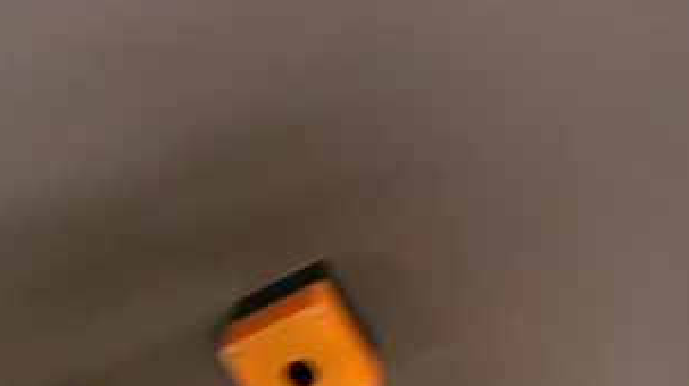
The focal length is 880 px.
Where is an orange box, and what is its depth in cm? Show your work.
Pixel: (296, 353)
Endpoints: (238, 385), (358, 325)
Size in pixels = sqrt((358 - 238)**2 + (385 - 325)**2) = 134 px
Physical size ~ 8.5 cm
Depth = focal length * physical size / size in pixels = 880 * 8.5 / 134 = 55.8 cm
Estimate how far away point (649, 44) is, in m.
0.554
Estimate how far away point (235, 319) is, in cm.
60.8
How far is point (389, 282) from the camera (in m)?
0.607
